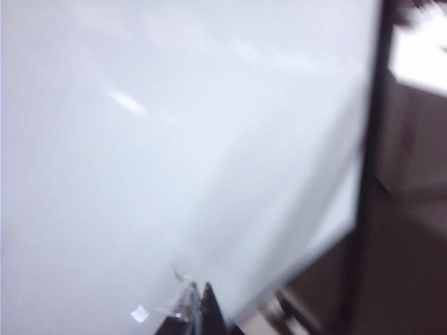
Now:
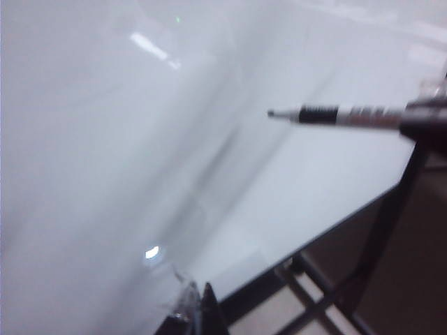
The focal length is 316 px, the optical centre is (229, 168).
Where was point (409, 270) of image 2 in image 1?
[398, 304]
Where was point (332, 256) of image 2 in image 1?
[320, 297]
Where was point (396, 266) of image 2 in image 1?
[384, 302]
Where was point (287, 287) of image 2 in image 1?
[277, 334]
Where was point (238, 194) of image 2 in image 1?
[179, 254]
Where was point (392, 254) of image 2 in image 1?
[380, 289]
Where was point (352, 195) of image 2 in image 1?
[305, 240]
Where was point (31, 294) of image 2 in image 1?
out of view
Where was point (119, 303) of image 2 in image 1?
out of view
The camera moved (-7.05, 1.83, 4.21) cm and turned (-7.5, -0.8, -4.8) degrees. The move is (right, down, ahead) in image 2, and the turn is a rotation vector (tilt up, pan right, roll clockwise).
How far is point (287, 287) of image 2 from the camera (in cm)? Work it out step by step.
In image 1: (277, 334)
Lens distortion: small
Without the rotation = (277, 334) rotated by (7.5, 0.8, 4.8) degrees = (267, 288)
Disparity in x = 267 - 287 = -20 px
Pixels from centre = 267 - 229 = 38 px
Depth = (focal length * move right - pixels from centre * move ahead) / disparity = (316 * (-7.05) - 38 * 4.21) / (-20) = (-2227.8 - 159.98) / (-20) = -2387.78 / (-20) = 119.4 cm
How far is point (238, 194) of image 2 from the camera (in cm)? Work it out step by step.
In image 1: (179, 254)
Lens distortion: small
Without the rotation = (179, 254) rotated by (7.5, 0.8, 4.8) degrees = (180, 207)
Disparity in x = 180 - 238 = -58 px
Pixels from centre = 180 - 229 = -49 px
Depth = (focal length * move right - pixels from centre * move ahead) / disparity = (316 * (-7.05) - (-49) * 4.21) / (-58) = (-2227.8 - (-206.29)) / (-58) = -2021.51 / (-58) = 34.9 cm
